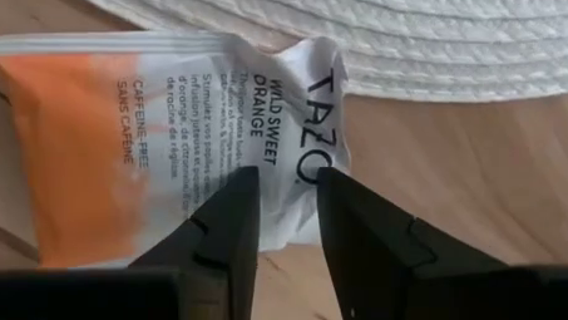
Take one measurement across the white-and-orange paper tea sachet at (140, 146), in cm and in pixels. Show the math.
Physical size ≈ 7.8 cm
Opposite edges: (23, 152), (343, 138)
Size in pixels = √((343 − 23)² + (152 − 138)²) = 320 px
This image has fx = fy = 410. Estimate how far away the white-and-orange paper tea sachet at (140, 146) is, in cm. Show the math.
Depth = focal length × physical size / size in pixels = 410 × 7.8 / 320 = 10.0 cm
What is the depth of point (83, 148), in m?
0.097
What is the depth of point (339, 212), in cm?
8.5
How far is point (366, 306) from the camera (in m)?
0.072
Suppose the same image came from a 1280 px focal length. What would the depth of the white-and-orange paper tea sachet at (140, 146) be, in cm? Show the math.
Depth = focal length × physical size / size in pixels = 1280 × 7.8 / 320 = 31.2 cm
